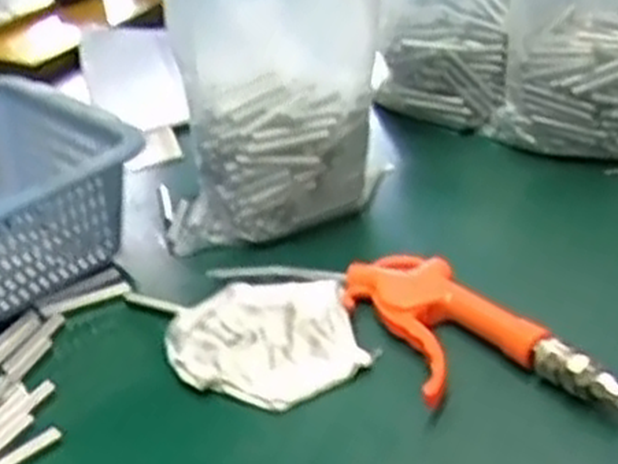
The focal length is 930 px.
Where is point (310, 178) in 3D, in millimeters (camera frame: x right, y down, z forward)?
(1, -37, 649)

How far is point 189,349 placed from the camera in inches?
21.75

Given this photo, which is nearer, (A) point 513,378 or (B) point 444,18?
(A) point 513,378

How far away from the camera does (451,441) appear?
49.3cm

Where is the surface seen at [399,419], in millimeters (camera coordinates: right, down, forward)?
(49, 102, 506)

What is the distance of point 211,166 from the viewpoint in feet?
2.182

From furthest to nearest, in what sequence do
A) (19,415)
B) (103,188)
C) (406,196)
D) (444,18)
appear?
1. (406,196)
2. (444,18)
3. (103,188)
4. (19,415)

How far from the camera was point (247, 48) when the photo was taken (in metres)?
0.659

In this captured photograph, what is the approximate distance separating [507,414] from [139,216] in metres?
0.454

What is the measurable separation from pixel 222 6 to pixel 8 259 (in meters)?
0.220

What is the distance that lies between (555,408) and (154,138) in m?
0.511

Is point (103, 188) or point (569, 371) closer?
point (569, 371)

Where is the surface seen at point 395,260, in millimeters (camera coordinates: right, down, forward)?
(56, 19, 598)

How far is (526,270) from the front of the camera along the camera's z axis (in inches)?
33.32

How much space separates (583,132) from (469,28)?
142 millimetres

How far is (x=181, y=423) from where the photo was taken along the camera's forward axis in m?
0.525

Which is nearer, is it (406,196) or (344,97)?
(344,97)

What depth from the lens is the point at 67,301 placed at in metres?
0.635

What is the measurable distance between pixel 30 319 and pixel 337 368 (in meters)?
0.225

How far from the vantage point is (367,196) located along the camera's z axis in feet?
2.327

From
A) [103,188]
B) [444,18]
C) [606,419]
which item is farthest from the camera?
[444,18]

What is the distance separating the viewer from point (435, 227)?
863mm

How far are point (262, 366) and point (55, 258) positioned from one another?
18.0cm
